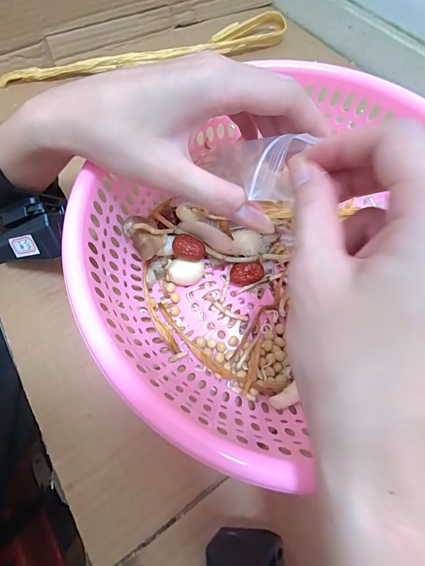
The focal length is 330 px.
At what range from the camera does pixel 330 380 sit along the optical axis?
11.3 cm

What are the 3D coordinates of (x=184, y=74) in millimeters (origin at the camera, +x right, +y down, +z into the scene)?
(-15, -106, 155)

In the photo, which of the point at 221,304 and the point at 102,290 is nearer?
the point at 102,290

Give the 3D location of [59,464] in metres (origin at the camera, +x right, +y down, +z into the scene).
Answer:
(-0.096, 0.111, 0.211)

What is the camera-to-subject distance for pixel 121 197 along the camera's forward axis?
0.229 metres

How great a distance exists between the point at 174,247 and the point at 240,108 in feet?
0.354

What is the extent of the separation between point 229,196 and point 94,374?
0.503 ft

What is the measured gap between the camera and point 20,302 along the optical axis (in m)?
0.245

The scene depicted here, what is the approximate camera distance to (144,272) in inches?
9.80

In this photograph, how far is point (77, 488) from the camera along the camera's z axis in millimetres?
207

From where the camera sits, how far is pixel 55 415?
219 mm

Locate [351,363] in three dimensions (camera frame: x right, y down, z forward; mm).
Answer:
(43, 24, 110)

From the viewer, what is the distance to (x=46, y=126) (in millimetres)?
165

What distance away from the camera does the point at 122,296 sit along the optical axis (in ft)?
0.715

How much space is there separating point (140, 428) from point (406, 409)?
0.168 meters

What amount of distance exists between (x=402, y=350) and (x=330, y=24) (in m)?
0.458

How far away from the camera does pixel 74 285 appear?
0.171 metres

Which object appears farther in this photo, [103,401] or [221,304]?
[221,304]

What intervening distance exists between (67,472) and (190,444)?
4.36 inches

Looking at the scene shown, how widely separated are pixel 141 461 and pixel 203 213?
0.569 ft

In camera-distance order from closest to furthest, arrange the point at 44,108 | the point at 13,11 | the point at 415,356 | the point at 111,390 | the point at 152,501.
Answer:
the point at 415,356, the point at 44,108, the point at 152,501, the point at 111,390, the point at 13,11

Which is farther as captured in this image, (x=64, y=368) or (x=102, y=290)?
(x=64, y=368)

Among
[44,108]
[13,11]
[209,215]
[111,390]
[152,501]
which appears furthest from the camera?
[13,11]
